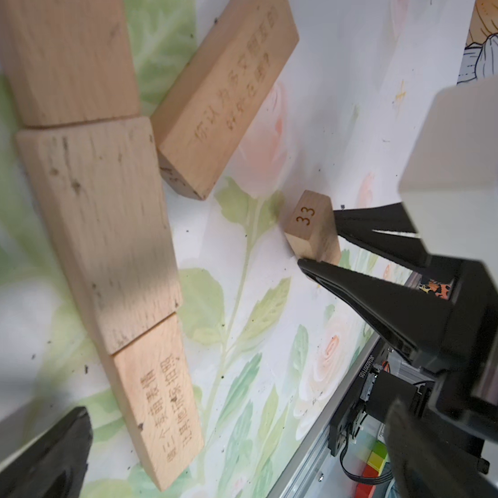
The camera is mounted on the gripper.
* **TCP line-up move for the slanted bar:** Left: 0.5 centimetres, up: 8.9 centimetres
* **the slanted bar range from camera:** 9.8 centimetres
